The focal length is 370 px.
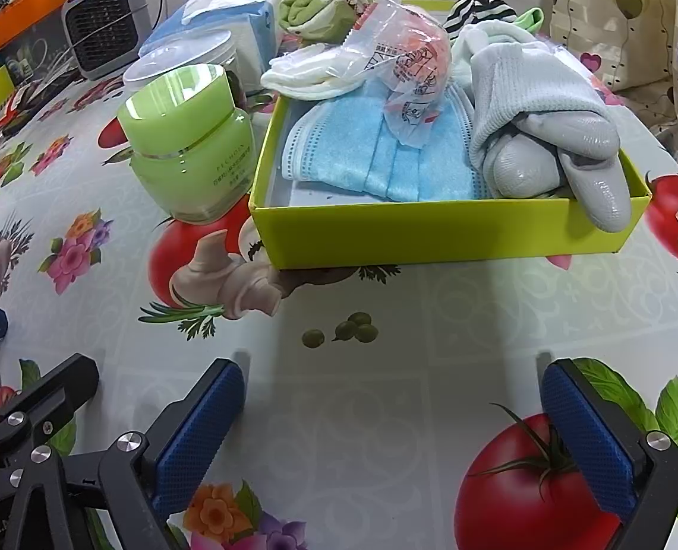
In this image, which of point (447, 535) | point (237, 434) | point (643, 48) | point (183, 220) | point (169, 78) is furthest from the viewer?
point (643, 48)

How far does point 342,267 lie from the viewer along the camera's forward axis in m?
0.140

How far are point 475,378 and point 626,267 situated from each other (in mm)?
88

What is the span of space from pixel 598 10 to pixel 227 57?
0.620m

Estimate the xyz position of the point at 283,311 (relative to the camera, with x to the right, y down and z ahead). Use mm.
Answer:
(-21, 13, 134)

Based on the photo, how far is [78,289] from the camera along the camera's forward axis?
0.506 ft

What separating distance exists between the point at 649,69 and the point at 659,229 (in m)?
0.556

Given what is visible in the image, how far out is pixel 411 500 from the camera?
0.301 ft

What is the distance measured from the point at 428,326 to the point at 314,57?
5.09 inches

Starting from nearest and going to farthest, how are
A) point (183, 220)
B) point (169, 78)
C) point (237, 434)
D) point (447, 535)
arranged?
point (447, 535), point (237, 434), point (169, 78), point (183, 220)

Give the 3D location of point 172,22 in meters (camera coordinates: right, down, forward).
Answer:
(-0.121, -0.167, 0.186)

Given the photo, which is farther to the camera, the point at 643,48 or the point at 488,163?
the point at 643,48

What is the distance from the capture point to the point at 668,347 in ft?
0.325

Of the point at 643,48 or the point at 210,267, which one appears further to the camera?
the point at 643,48

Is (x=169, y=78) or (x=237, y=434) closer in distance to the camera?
(x=237, y=434)

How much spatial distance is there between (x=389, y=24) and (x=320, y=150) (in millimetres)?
69

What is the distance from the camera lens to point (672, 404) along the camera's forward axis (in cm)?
8.7

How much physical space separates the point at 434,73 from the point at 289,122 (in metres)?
0.069

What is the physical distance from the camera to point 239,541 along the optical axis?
8.9cm

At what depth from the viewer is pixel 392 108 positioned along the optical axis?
147mm

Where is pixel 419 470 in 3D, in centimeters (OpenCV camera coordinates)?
(2.2, 5.9, 9.7)

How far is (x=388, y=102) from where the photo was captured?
5.78 inches

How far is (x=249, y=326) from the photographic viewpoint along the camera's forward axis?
5.20 inches
